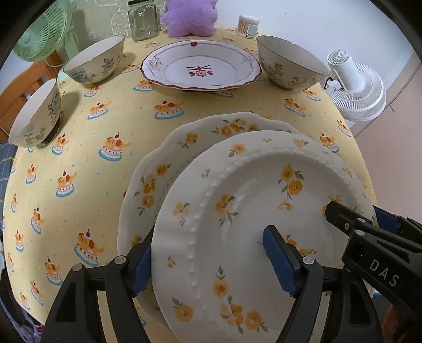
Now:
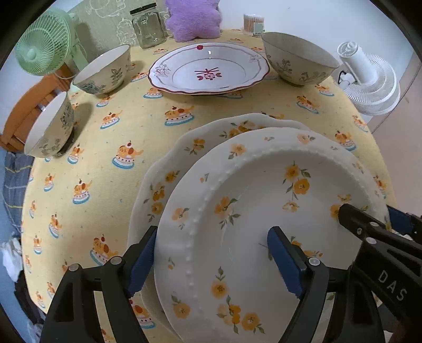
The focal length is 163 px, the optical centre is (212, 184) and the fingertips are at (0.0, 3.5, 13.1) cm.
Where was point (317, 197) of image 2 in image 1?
[309, 198]
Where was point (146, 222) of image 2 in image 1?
[136, 216]
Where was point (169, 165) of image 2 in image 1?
[161, 158]
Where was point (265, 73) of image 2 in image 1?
[257, 74]
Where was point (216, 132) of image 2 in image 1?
[209, 127]
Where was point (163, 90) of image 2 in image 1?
[156, 83]
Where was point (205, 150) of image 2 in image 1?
[197, 145]
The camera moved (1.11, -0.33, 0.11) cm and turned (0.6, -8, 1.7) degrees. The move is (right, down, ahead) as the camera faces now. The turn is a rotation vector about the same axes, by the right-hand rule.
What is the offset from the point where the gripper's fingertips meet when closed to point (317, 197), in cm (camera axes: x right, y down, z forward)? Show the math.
Same point in image 1: (309, 198)
Lens distortion: too large to triangulate
Estimated depth: about 12.1 cm
Right of the camera: about 9.2 cm
Down from the camera: about 1.2 cm
From the fingertips = (right, down, depth) - fingertips = (9.2, 1.2, 12.1) - (0.0, 3.5, 13.1) = (9.2, -2.3, -1.0) cm
Is that point where the fingertips would close? no
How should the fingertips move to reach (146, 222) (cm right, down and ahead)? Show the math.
Same point in image 1: (136, 216)
Lens distortion: small
With the camera's turn undone = (136, 216) rotated by (-0.6, 8, -1.7) degrees = (163, 218)
Shift in x = 163 - 146 = 17 px
Pixels from centre = 163 - 212 = -49 px
Depth = (focal length * move right - pixels from centre * move ahead) / shift = (163 * 1.11 - (-49) * 0.11) / 17 = (180.93 - (-5.39)) / 17 = 186.32 / 17 = 11.0 cm
Right of the camera: about -4.8 cm
Down from the camera: about 2.8 cm
From the fingertips = (right, down, depth) - fingertips = (-4.8, 2.8, 11.0) - (0.0, 3.5, 13.1) = (-4.8, -0.7, -2.1) cm
Is that point where the fingertips would close? maybe
